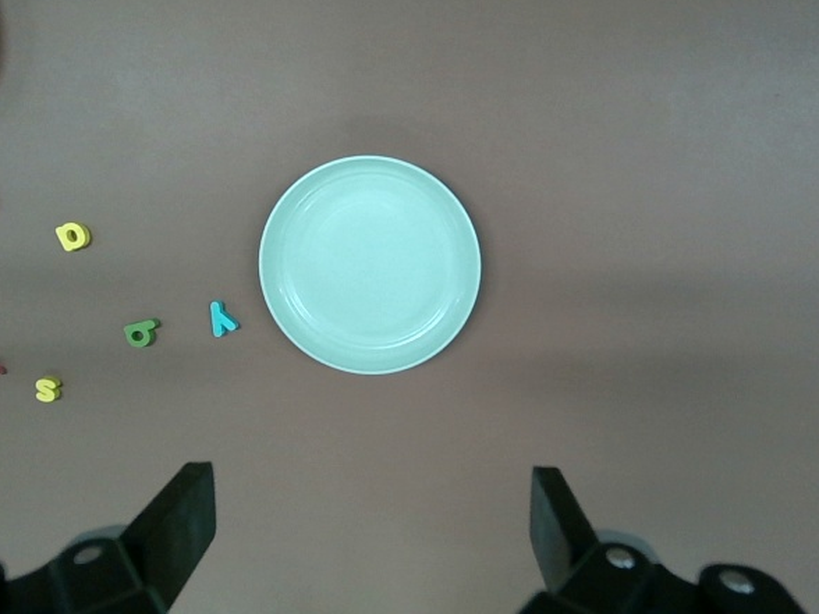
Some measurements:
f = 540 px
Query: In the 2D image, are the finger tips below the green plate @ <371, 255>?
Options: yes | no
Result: yes
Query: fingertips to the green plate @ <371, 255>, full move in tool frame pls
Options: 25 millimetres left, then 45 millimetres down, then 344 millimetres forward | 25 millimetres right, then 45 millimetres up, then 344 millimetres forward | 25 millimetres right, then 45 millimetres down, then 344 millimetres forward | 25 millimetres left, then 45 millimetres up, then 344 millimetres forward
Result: 25 millimetres left, then 45 millimetres up, then 344 millimetres forward
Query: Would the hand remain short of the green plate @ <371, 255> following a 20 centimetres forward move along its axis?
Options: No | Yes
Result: Yes
